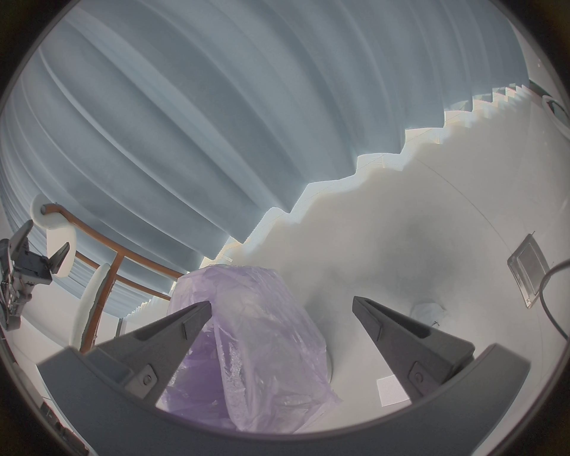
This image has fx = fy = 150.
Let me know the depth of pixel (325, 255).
About 37.9 cm from the camera.

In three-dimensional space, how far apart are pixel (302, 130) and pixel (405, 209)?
Looks like 32.0 cm.

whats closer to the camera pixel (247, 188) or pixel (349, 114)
Pixel (349, 114) is closer.

